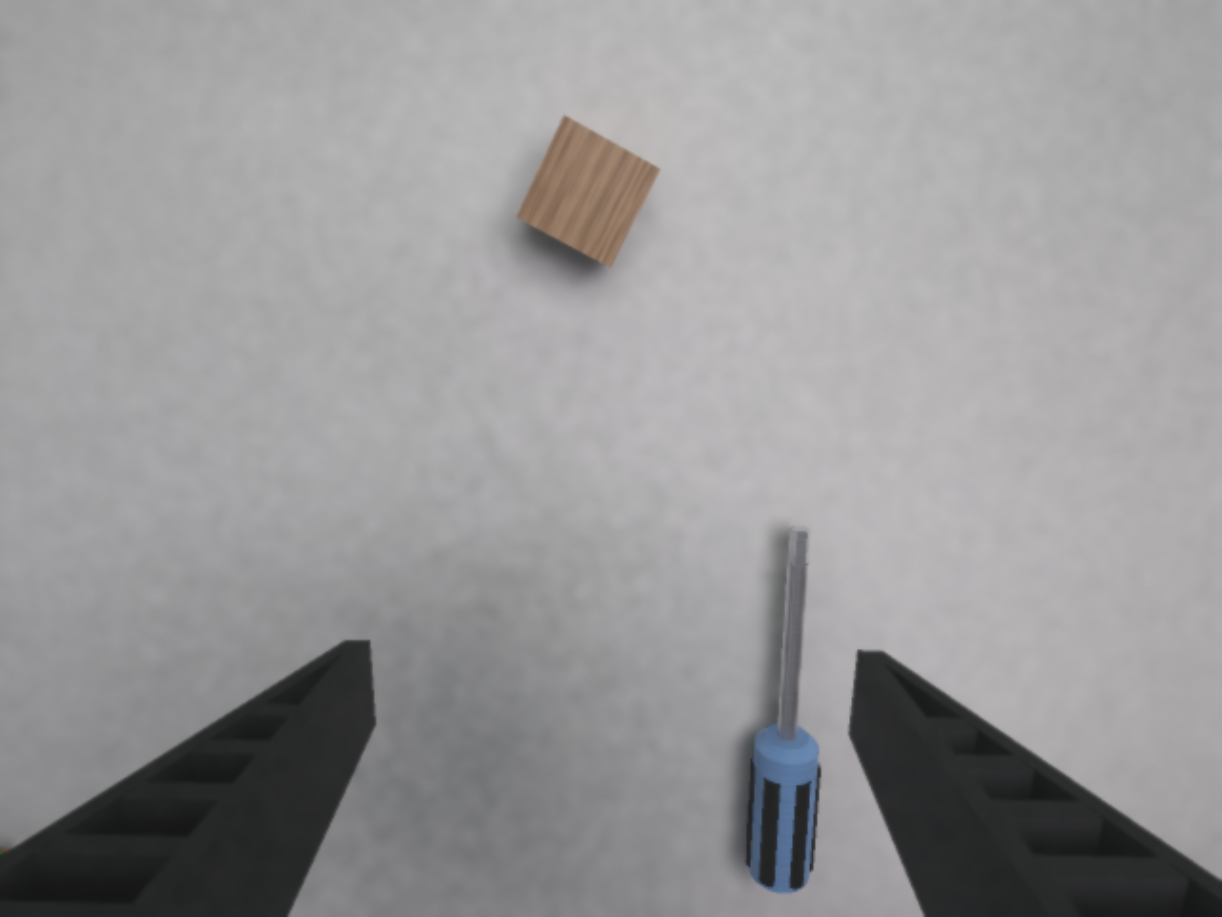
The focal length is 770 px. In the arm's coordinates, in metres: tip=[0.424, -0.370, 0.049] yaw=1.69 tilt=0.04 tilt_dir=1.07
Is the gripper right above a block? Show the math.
Block: pixel (587, 191)
Spot straight below the gripper: (604, 460)
Error right in the picture ≈ -0.005 m
Error up in the picture ≈ 0.069 m
Picture right, in the arm's axes = (cos(yaw), sin(yaw)) = (cos(1.69), sin(1.69)) = (-0.119, 0.993)
Picture up, in the arm's axes = (-sin(yaw), cos(yaw)) = (-0.993, -0.119)
Move = error right × picture right + error up × picture up = -0.005 × (-0.119, 0.993) + 0.069 × (-0.993, -0.119) = (-0.068, -0.013) m
New position = tip + move = (0.424, -0.370) + (-0.068, -0.013) = (0.356, -0.383) m
Length of the move = √((-0.068)² + (-0.013)²) = 0.069 m
Lined up (within 0.02 m)? 0.069 ≥ 0.02, so no
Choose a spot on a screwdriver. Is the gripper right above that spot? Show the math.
Screwdriver: pixel (785, 757)
Spot straight below the gripper: (604, 460)
Error right in the picture ≈ 0.054 m
Error up in the picture ≈ -0.083 m
Picture right, in the arm's axes = (cos(yaw), sin(yaw)) = (cos(1.69), sin(1.69)) = (-0.119, 0.993)
Picture up, in the arm's axes = (-sin(yaw), cos(yaw)) = (-0.993, -0.119)
Move = error right × picture right + error up × picture up = 0.054 × (-0.119, 0.993) + (-0.083) × (-0.993, -0.119) = (0.076, 0.063) m
New position = tip + move = (0.424, -0.370) + (0.076, 0.063) = (0.500, -0.307) m
Length of the move = √(0.076² + 0.063²) = 0.099 m
Lined up (within 0.02 m)? 0.099 ≥ 0.02, so no
